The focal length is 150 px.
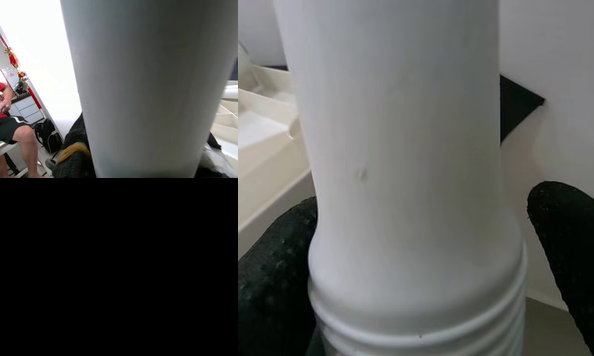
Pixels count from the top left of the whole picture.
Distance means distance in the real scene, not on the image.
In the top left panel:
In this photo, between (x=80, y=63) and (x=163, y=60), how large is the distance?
2.8cm

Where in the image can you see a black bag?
[46, 135]

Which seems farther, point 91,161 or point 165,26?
point 91,161

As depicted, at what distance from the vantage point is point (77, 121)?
78mm

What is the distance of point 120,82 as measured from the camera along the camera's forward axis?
0.152ft

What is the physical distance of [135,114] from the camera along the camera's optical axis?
0.050m

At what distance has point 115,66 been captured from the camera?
4.5cm

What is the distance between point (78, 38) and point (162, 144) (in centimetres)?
4.7

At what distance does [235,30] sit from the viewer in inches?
1.64

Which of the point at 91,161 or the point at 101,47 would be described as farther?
the point at 91,161

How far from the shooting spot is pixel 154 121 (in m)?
0.051

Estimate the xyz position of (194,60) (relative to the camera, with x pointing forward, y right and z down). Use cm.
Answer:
(4.2, 2.2, -0.8)

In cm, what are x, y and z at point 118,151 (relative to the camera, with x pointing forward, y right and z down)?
(5.9, 0.0, 2.5)

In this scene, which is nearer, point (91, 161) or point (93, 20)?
point (93, 20)

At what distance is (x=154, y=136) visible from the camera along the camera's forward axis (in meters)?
0.053

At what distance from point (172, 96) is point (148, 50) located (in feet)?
0.054

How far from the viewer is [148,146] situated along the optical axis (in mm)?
55
